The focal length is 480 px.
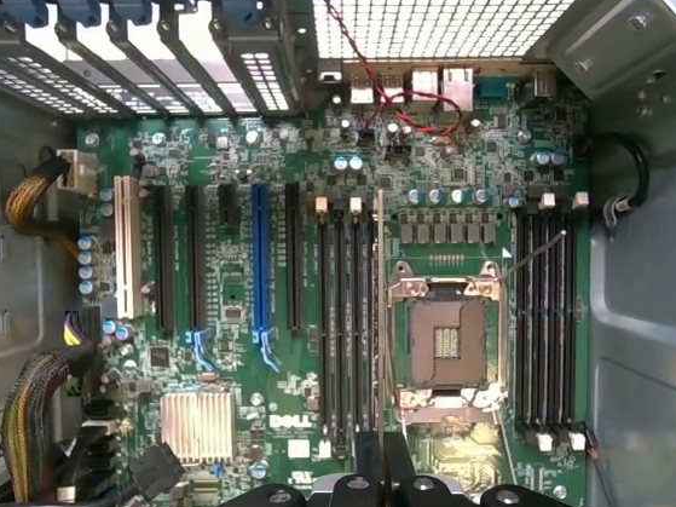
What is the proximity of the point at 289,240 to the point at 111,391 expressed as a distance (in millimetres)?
150

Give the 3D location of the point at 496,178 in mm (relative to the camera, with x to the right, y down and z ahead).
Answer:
(100, -47, 300)

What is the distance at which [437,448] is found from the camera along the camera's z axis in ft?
0.989

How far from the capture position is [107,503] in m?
0.230

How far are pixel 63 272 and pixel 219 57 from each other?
0.565ft

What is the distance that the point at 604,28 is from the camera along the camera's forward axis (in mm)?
203

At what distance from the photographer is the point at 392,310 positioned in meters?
0.300

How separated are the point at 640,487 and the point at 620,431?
1.19 inches

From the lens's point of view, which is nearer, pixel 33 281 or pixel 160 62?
pixel 160 62

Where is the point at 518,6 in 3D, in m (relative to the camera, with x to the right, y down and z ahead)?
(0.077, -0.106, 0.204)

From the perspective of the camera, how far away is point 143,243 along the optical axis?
0.300 meters

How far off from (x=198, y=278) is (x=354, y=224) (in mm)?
103

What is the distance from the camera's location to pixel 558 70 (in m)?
0.274

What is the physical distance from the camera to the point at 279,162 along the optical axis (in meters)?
0.301

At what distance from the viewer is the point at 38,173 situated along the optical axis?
237 mm

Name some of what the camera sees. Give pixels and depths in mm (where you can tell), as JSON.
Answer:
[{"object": "CPU socket", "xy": [440, 340], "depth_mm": 299}, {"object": "ram", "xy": [379, 323]}]

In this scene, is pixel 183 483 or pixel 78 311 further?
pixel 183 483

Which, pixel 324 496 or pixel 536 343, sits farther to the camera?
pixel 536 343
